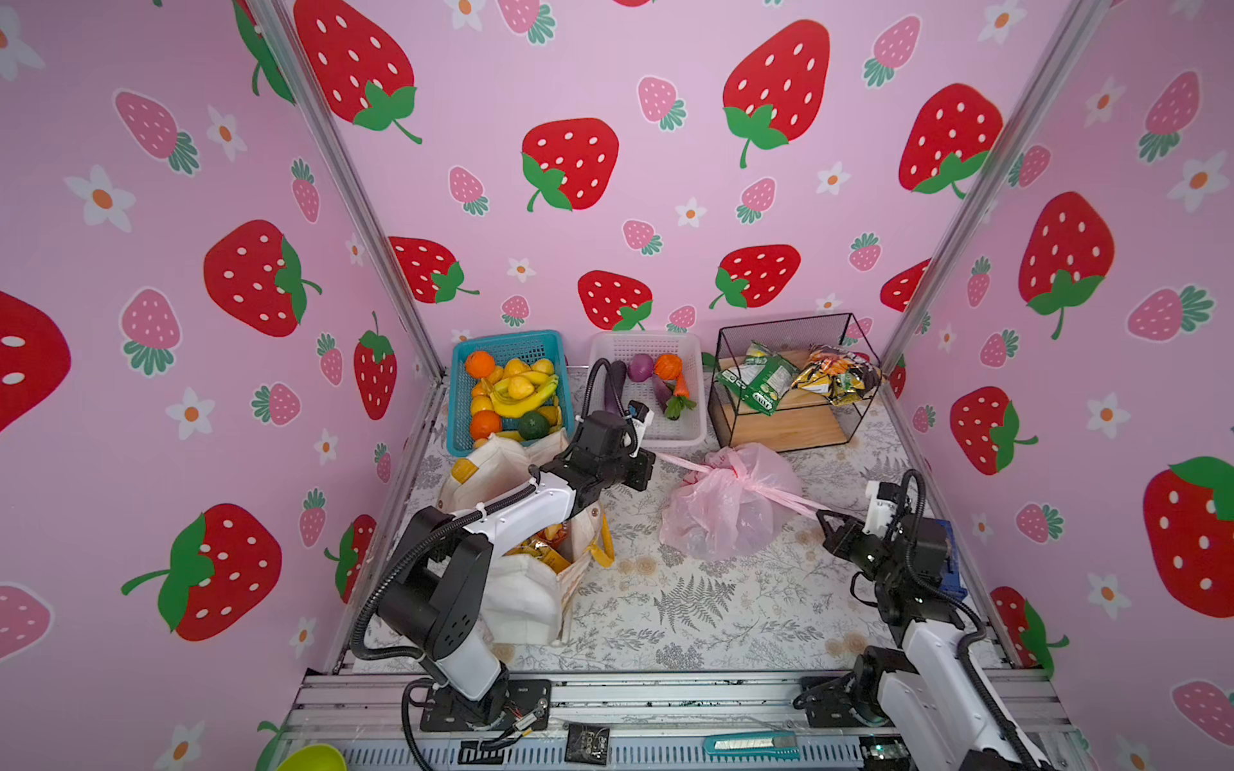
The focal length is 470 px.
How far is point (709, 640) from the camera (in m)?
0.819
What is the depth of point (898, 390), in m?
1.227
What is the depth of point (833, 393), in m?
0.934
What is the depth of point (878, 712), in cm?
69.2
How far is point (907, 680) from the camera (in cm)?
62.9
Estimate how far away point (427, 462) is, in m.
1.065
